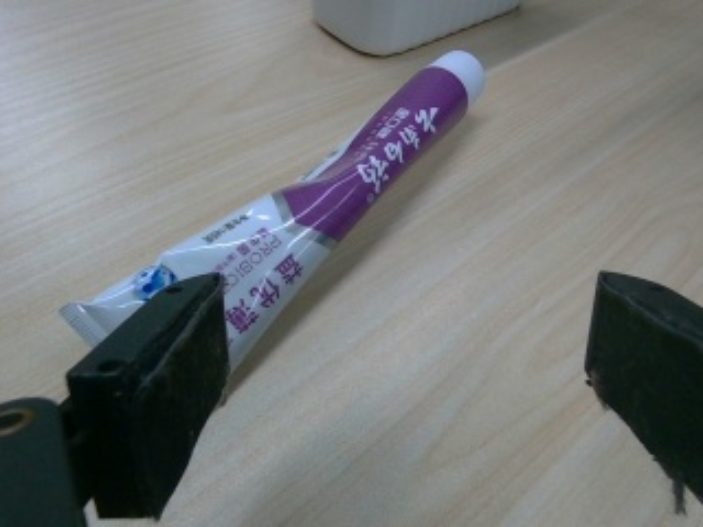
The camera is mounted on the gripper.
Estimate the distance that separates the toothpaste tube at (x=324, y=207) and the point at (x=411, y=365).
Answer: around 58 millimetres
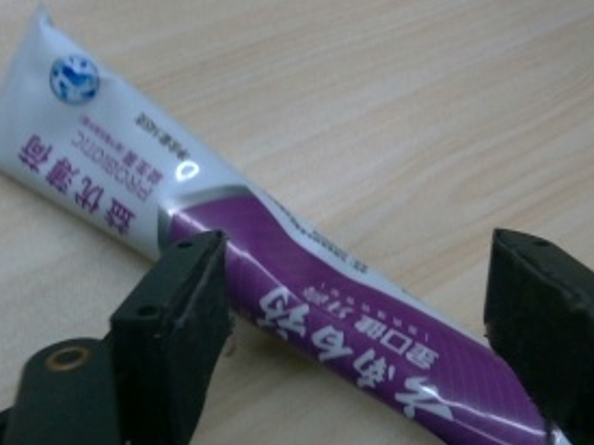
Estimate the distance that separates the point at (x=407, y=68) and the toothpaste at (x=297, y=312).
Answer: around 110 millimetres
